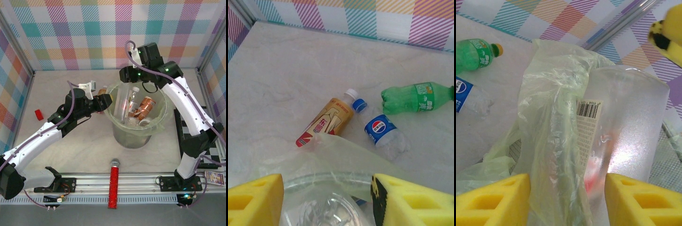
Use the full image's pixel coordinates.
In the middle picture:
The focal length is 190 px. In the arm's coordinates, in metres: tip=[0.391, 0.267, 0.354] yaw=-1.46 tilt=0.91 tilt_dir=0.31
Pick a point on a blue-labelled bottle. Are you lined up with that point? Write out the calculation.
Blue-labelled bottle: at (382, 132)
Where the gripper would land if lowered straight down: (365, 193)
Offset right in the picture ≈ 0.049 m
Offset up in the picture ≈ 0.111 m
Picture right, in the arm's axes = (cos(yaw), sin(yaw)) = (cos(-1.46), sin(-1.46)) = (0.111, -0.994)
Picture up, in the arm's axes = (-sin(yaw), cos(yaw)) = (0.994, 0.111)
Move = offset right * picture right + offset up * picture up = 0.049 * (0.111, -0.994) + 0.111 * (0.994, 0.111) = (0.116, -0.036) m
New position = tip + move = (0.391, 0.267) + (0.116, -0.036) = (0.507, 0.231) m
Distance to move = sqrt(0.116^2 + (-0.036)^2) = 0.121 m
Lined up (within 0.02 m)? 0.121 >= 0.02, so no
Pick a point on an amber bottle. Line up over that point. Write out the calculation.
Amber bottle: at (326, 122)
Where the gripper would land if lowered straight down: (365, 193)
Offset right in the picture ≈ -0.066 m
Offset up in the picture ≈ 0.142 m
Picture right, in the arm's axes = (cos(yaw), sin(yaw)) = (cos(-1.46), sin(-1.46)) = (0.111, -0.994)
Picture up, in the arm's axes = (-sin(yaw), cos(yaw)) = (0.994, 0.111)
Move = offset right * picture right + offset up * picture up = -0.066 * (0.111, -0.994) + 0.142 * (0.994, 0.111) = (0.134, 0.081) m
New position = tip + move = (0.391, 0.267) + (0.134, 0.081) = (0.525, 0.348) m
Distance to move = sqrt(0.134^2 + 0.081^2) = 0.157 m
Lined up before the move (within 0.02 m)? 0.157 >= 0.02, so no
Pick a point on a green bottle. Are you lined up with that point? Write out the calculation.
Green bottle: at (418, 97)
Where the gripper would land if lowered straight down: (365, 193)
Offset right in the picture ≈ 0.125 m
Offset up in the picture ≈ 0.176 m
Picture right, in the arm's axes = (cos(yaw), sin(yaw)) = (cos(-1.46), sin(-1.46)) = (0.111, -0.994)
Picture up, in the arm's axes = (-sin(yaw), cos(yaw)) = (0.994, 0.111)
Move = offset right * picture right + offset up * picture up = 0.125 * (0.111, -0.994) + 0.176 * (0.994, 0.111) = (0.189, -0.105) m
New position = tip + move = (0.391, 0.267) + (0.189, -0.105) = (0.580, 0.162) m
Distance to move = sqrt(0.189^2 + (-0.105)^2) = 0.216 m
Lined up (within 0.02 m)? 0.216 >= 0.02, so no
